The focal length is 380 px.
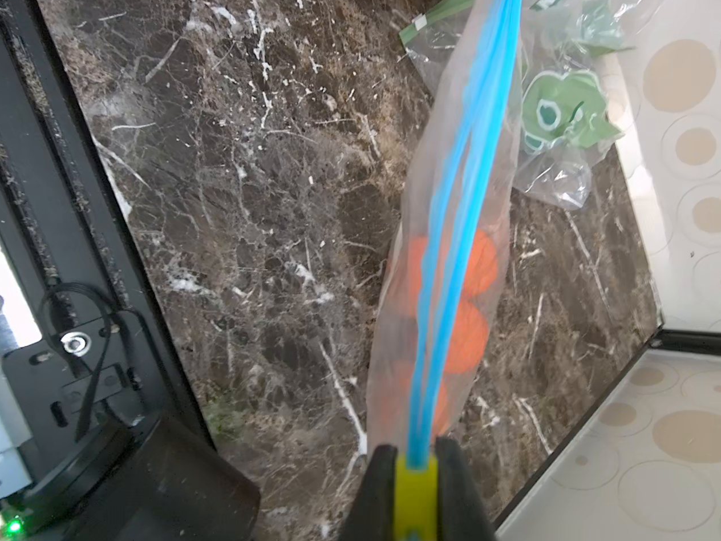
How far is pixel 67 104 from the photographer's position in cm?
29.1

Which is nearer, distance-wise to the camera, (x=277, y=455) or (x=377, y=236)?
(x=277, y=455)

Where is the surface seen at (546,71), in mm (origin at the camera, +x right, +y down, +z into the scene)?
(257, -258, 483)

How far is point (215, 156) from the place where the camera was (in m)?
0.33

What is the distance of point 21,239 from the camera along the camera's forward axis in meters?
0.28

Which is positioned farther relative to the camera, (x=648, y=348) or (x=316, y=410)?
(x=648, y=348)

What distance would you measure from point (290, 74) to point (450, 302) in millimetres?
327

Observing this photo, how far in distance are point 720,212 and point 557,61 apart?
0.38 meters

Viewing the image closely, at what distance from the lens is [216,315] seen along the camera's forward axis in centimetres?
32.5

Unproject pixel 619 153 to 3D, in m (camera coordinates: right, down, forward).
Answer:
(0.481, -0.202, 0.638)

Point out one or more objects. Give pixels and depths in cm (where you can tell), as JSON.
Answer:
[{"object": "oranges", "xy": [481, 265]}, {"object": "yellow slider", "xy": [415, 496], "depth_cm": 8.2}]

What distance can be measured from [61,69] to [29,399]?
0.667 ft

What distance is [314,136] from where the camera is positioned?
36.5 cm

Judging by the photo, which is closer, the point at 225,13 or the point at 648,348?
the point at 225,13

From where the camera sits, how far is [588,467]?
52.0cm

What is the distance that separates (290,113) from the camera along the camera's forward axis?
1.169 feet

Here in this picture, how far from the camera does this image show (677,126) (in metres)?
0.56

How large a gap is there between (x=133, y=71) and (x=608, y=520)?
64.6cm
